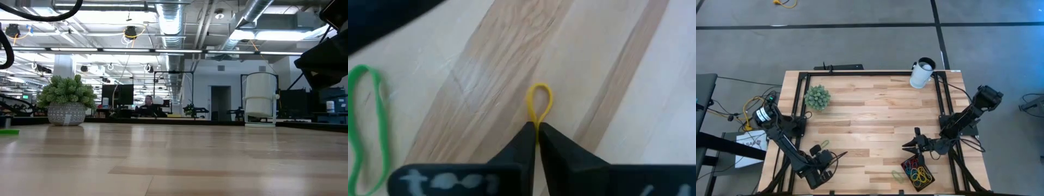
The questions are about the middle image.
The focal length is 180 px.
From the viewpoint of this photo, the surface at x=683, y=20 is 11.3 centimetres away.
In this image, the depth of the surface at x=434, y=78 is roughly 10.4 centimetres.
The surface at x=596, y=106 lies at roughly 10.6 centimetres from the camera.
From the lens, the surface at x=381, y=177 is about 9.8 centimetres away.
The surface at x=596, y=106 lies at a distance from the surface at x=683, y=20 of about 8.2 centimetres.
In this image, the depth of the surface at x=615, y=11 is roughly 11.2 centimetres.
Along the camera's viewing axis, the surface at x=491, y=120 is 10.3 centimetres out.
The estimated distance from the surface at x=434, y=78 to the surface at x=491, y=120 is 4.2 centimetres.
